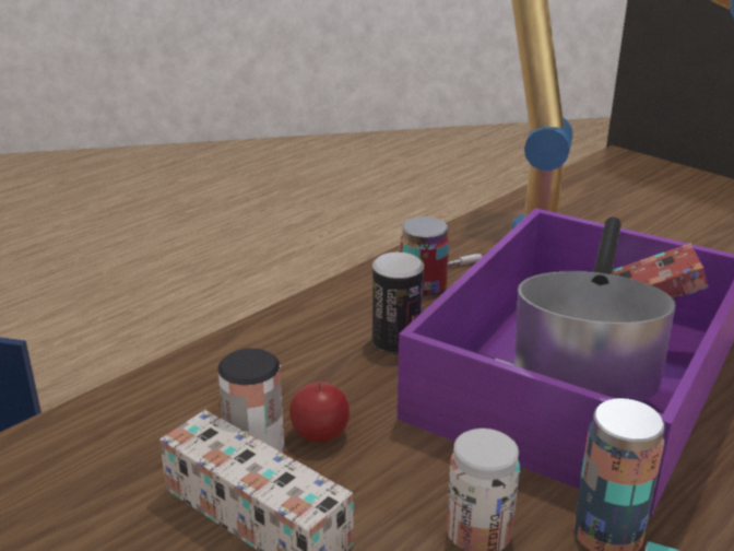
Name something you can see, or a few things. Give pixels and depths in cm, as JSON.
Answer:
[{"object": "can", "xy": [252, 395], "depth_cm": 91.6}, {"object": "box", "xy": [255, 489], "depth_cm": 84.2}, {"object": "jar", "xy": [618, 476], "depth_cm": 81.0}]

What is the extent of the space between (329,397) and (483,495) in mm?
232

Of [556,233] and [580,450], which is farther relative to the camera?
[556,233]

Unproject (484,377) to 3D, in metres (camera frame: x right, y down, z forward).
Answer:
(0.126, 0.110, 0.954)

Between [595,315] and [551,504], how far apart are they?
0.866 feet

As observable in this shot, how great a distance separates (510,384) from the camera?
3.079ft

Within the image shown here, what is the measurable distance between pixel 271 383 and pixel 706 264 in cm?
62.0

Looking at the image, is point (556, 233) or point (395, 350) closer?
point (395, 350)

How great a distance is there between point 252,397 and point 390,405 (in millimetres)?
217

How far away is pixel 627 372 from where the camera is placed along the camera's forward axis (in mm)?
940

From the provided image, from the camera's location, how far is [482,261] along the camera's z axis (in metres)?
1.145

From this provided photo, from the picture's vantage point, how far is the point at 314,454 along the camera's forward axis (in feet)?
3.259

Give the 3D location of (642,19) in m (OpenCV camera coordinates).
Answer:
(0.532, -0.494, 1.718)

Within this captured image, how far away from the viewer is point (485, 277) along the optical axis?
1.155m

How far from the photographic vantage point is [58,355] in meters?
2.557

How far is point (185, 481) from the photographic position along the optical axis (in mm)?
906

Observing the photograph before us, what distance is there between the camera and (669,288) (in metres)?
1.097

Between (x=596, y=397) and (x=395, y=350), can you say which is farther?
(x=395, y=350)
